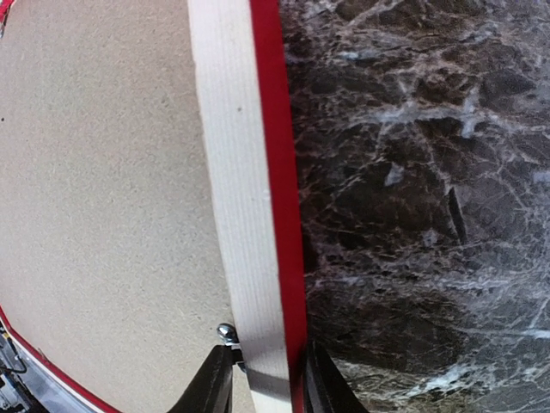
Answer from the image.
Give me the range from the camera to pixel [274, 231]. Roughly is fine.
Answer:
That's 0.07 meters.
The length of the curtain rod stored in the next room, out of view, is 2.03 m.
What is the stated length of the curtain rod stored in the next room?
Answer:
2.03 m
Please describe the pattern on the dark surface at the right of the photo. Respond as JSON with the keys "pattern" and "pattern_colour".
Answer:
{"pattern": "irregular marble-like veins", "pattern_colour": "whitish grey"}
Nearer to camera: the pale rail at pixel [236, 171], or the metal clip at pixel [226, 332]?
Answer:
The pale rail is nearer the lens.
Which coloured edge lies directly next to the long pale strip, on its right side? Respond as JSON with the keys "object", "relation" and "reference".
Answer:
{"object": "red edge", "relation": "directly to the right of", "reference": "long pale strip"}
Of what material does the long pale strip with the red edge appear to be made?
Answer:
Apparently wood
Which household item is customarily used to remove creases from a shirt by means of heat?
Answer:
A clothes iron
Checking: how far is pixel [253, 233] from my camera right now? Roughly is fine.
Answer:
Estimated at 0.07 meters.
